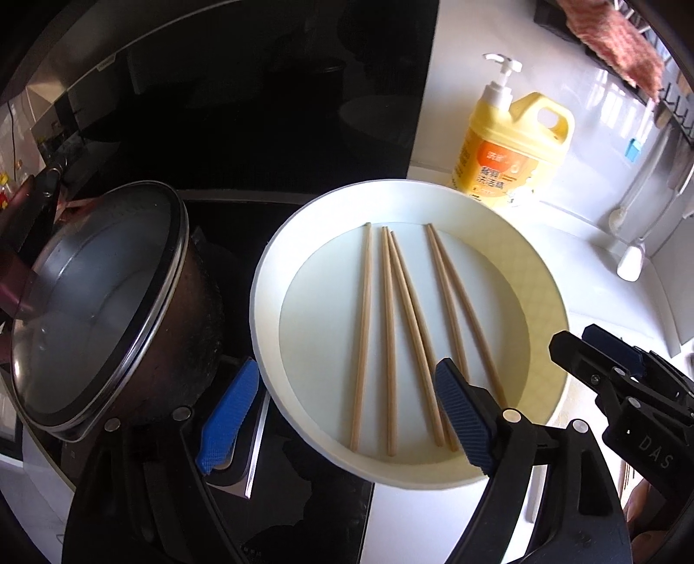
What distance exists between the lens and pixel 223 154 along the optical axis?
31.3cm

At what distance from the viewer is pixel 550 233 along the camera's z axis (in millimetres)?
375

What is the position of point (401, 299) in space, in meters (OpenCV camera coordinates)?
(0.053, 0.009, 0.257)

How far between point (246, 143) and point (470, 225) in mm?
305

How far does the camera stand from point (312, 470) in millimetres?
192

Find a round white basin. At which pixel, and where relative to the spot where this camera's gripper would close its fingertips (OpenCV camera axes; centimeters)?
[265,278], offset (-6.6, -4.4, 7.7)

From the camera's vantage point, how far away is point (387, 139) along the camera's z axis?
0.901ft

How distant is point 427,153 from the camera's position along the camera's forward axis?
357 mm

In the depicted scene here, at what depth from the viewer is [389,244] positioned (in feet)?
0.96

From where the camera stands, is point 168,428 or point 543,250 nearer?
point 168,428

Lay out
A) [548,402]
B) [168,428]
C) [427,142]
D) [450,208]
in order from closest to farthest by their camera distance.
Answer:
[168,428] → [548,402] → [450,208] → [427,142]

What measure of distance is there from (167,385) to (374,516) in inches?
7.80

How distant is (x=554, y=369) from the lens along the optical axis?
0.597ft

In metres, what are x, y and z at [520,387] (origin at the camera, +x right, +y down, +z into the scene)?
(0.172, 0.096, 0.212)

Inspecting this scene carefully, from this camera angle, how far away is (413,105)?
0.763 ft

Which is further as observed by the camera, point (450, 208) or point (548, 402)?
point (450, 208)

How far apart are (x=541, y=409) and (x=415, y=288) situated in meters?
0.17

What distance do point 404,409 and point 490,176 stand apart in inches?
11.15

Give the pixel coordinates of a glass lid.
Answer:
(96, 313)
